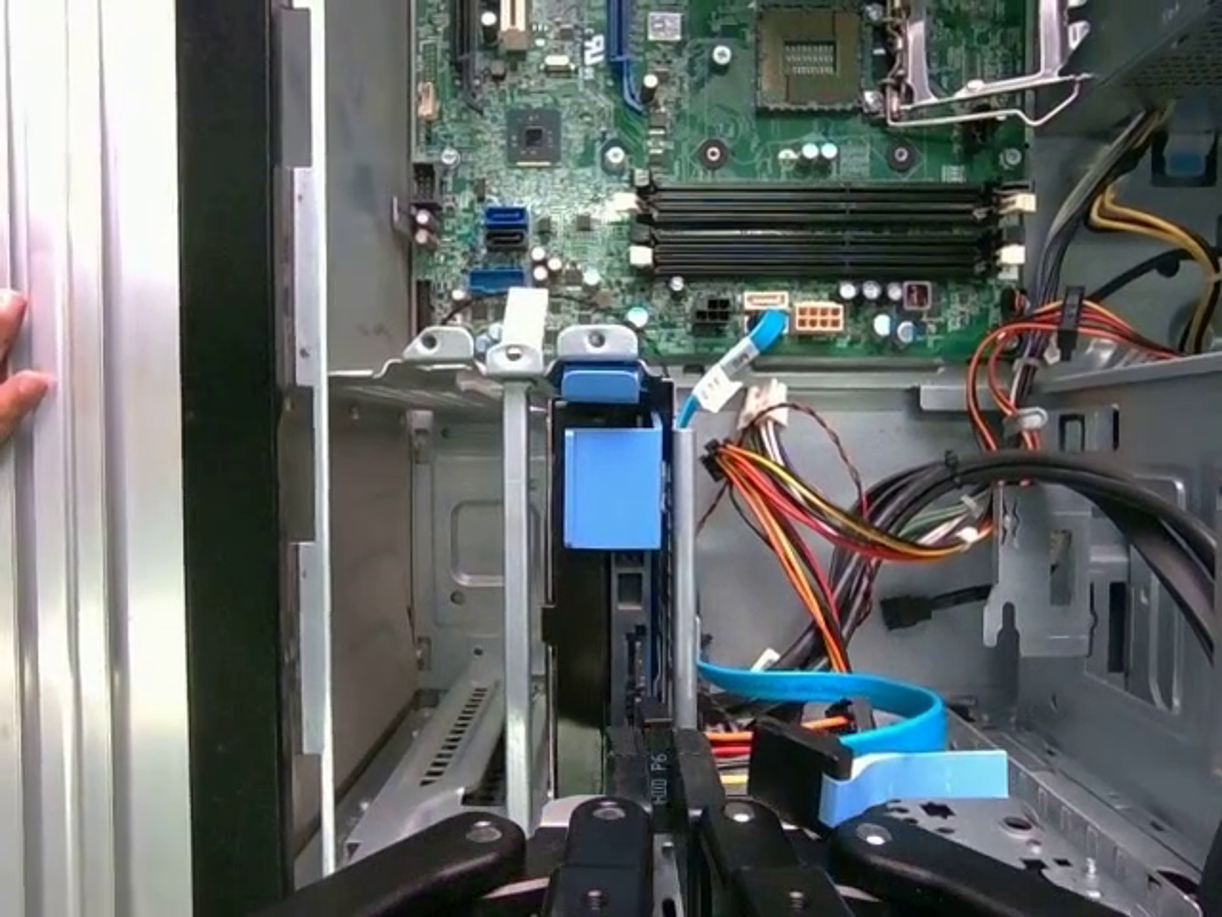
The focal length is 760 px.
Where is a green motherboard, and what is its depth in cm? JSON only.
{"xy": [625, 153], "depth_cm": 30.1}
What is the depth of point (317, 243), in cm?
15.5
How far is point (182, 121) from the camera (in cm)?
14.7
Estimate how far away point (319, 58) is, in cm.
15.4
